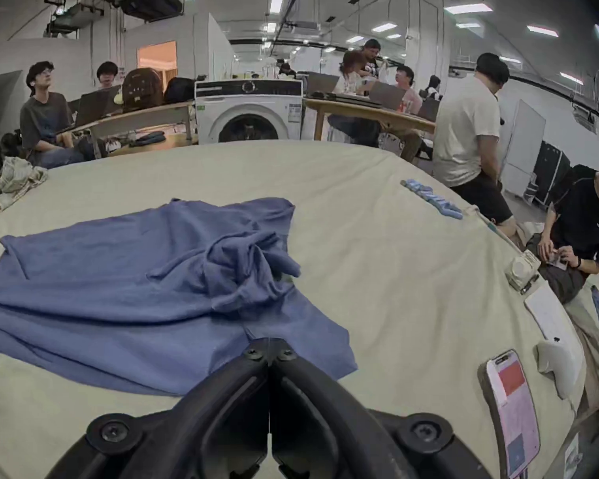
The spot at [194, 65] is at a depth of 406.8 cm.
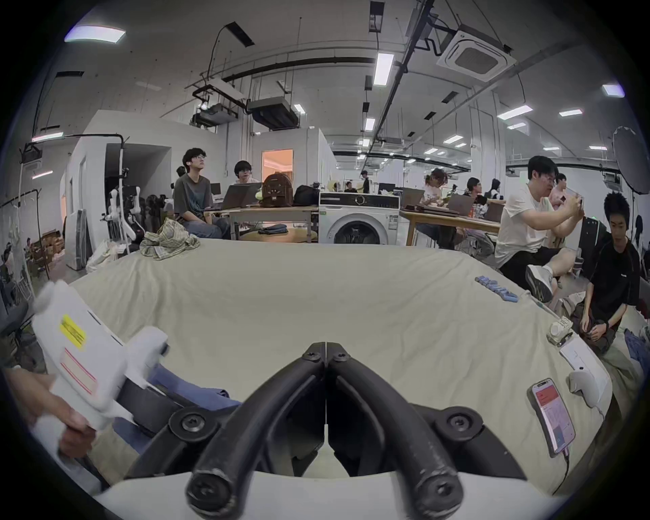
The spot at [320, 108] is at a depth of 594.6 cm.
